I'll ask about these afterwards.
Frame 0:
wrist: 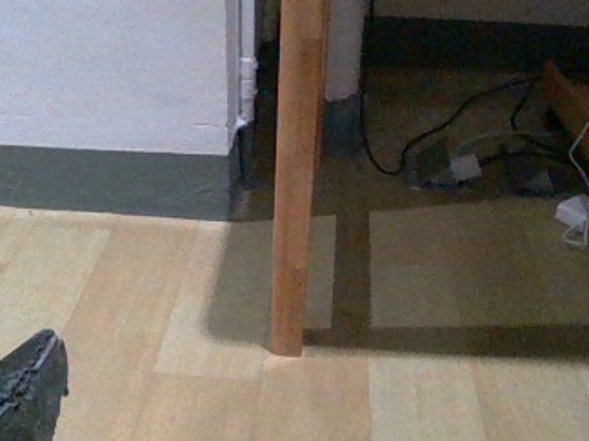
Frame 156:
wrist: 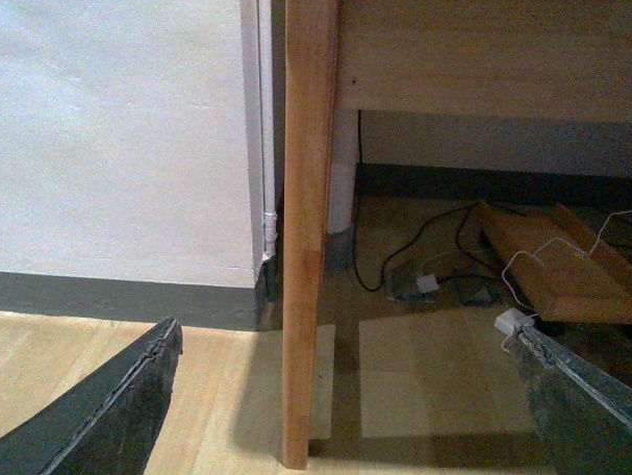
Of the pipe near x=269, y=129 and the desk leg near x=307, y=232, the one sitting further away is the pipe.
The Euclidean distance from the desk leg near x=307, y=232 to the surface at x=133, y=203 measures forty-six centimetres.
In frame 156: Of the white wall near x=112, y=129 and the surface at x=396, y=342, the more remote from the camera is the surface at x=396, y=342.
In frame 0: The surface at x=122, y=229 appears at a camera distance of one hundred six centimetres.
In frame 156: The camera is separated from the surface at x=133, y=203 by seventy-four centimetres.
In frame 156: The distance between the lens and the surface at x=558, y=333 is ninety-one centimetres.
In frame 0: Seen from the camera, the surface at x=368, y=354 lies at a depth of eighty-six centimetres.
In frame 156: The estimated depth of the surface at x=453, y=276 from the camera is one hundred seven centimetres.
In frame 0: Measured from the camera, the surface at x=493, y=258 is one hundred three centimetres away.
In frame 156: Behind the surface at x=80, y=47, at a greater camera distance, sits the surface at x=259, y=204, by seventeen centimetres.
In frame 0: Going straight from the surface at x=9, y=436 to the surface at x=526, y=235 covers one hundred seven centimetres.
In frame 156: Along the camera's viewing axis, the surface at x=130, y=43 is sixty-one centimetres out.
